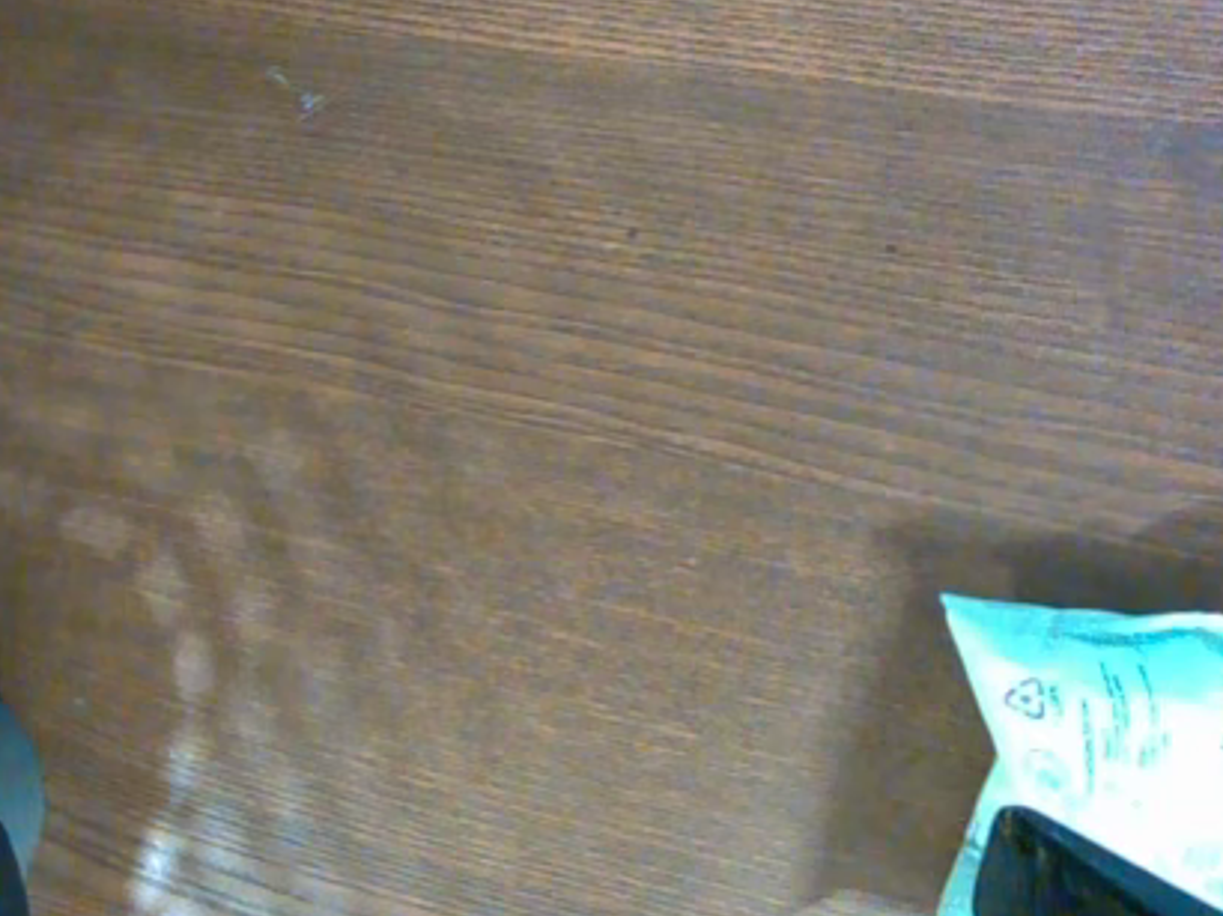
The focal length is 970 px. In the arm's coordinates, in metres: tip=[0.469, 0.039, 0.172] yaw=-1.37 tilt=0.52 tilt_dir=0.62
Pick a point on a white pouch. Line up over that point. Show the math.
White pouch: at (1155, 714)
Spot straight below the gripper: (646, 659)
Error right in the image ≈ 0.113 m
Error up in the image ≈ -0.004 m
Image right, in the arm's axes = (cos(yaw), sin(yaw)) = (cos(-1.37), sin(-1.37)) = (0.199, -0.980)
Image up, in the arm's axes = (-sin(yaw), cos(yaw)) = (0.980, 0.199)
Move = error right * image right + error up * image up = 0.113 * (0.199, -0.980) + (-0.004) * (0.980, 0.199) = (0.019, -0.112) m
Target = tip + move = (0.469, 0.039) + (0.019, -0.112) = (0.488, -0.073) m
Distance to move = sqrt(0.019^2 + (-0.112)^2) = 0.114 m
Lined up before moving (within 0.02 m)? 0.114 >= 0.02, so no
